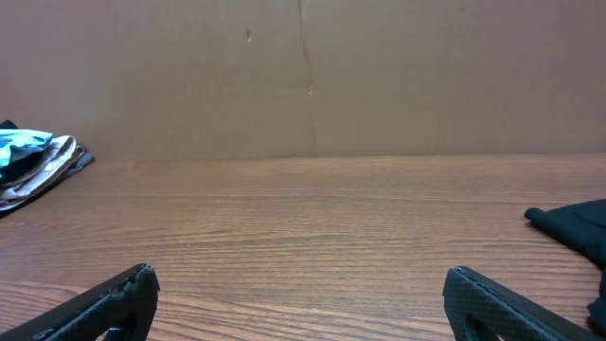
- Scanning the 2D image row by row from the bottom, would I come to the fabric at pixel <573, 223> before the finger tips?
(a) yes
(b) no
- (b)
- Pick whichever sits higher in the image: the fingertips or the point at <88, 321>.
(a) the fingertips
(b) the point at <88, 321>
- (a)
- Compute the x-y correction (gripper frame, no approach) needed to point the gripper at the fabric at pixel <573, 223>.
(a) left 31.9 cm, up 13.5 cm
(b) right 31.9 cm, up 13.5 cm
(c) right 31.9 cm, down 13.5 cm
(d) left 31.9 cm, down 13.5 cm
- (c)
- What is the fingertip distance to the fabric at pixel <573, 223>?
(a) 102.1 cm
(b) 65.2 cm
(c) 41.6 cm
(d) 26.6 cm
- (c)
